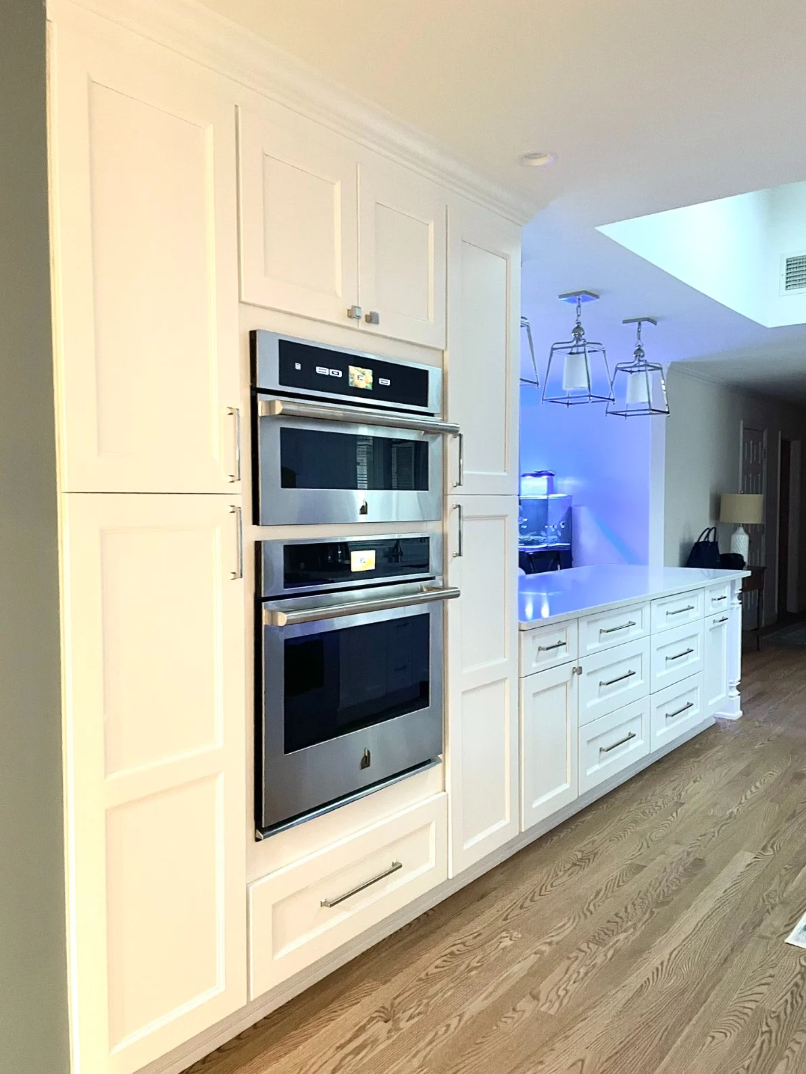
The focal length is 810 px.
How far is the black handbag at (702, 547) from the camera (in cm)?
655.5
